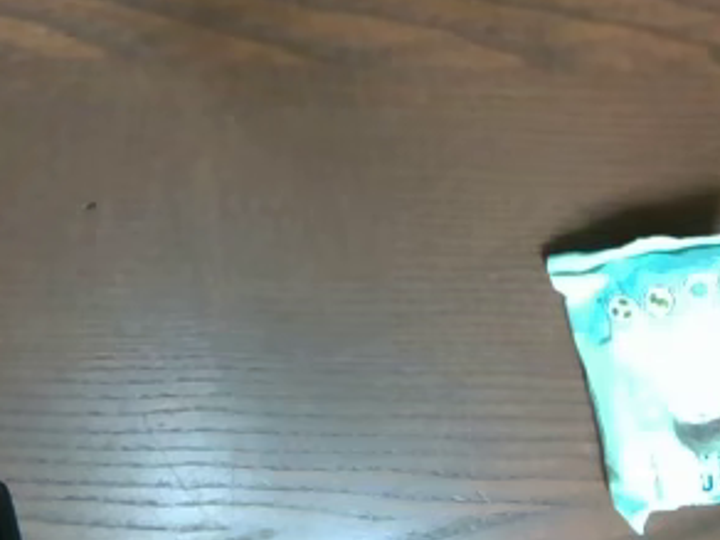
[INFO] point <447, 146> depth value: 316 millimetres
[INFO] line length point <447, 146> to point <38, 119>: 154 millimetres
[INFO] direct distance point <267, 321>–point <459, 385>: 81 millimetres
[INFO] point <427, 408> to point <514, 371> straight line: 38 millimetres
[INFO] camera range to point <92, 82>: 300 millimetres
[INFO] lens-to-point <514, 371> distance: 327 millimetres
